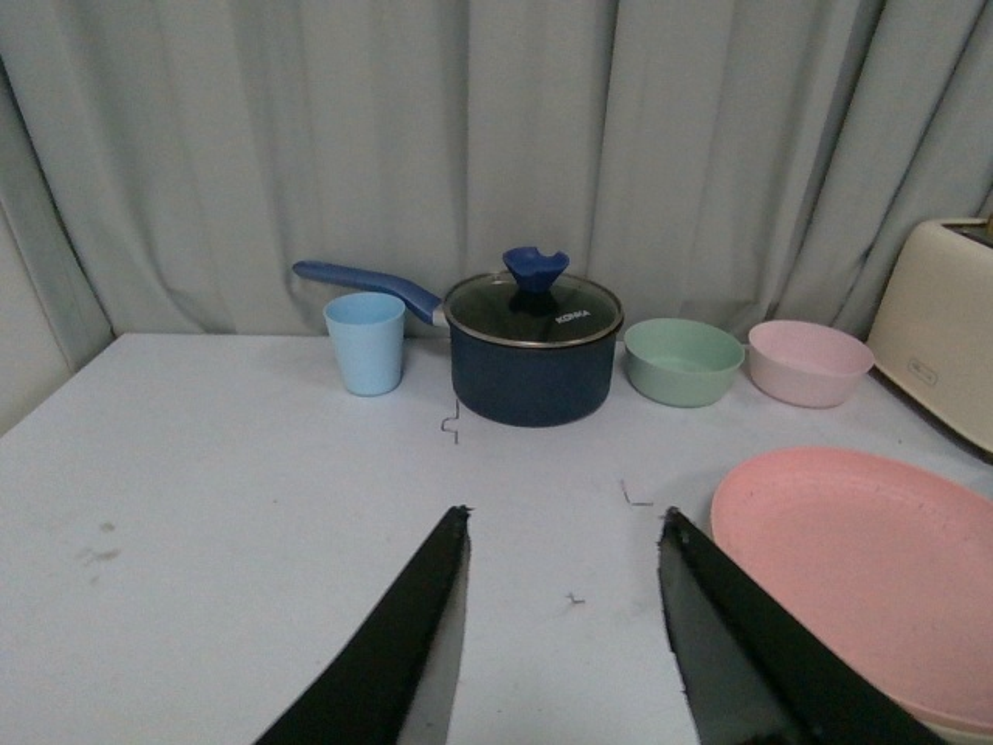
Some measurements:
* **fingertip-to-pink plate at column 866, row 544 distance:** 43.5 cm
